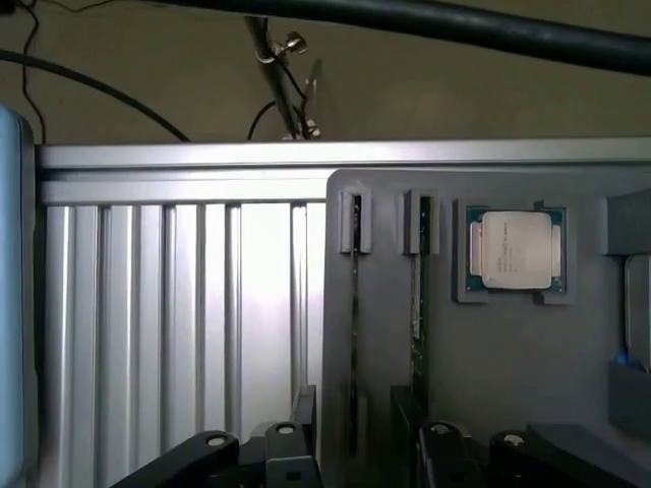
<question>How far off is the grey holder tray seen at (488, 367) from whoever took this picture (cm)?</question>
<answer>22.5 centimetres.</answer>
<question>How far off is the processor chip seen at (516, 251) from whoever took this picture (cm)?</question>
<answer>21.5 centimetres.</answer>
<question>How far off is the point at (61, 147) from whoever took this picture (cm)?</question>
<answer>24.5 centimetres.</answer>
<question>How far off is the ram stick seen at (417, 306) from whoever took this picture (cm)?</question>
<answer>21.9 centimetres.</answer>
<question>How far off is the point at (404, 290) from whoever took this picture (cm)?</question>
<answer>22.9 centimetres.</answer>
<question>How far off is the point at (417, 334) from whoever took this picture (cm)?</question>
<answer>21.6 centimetres.</answer>
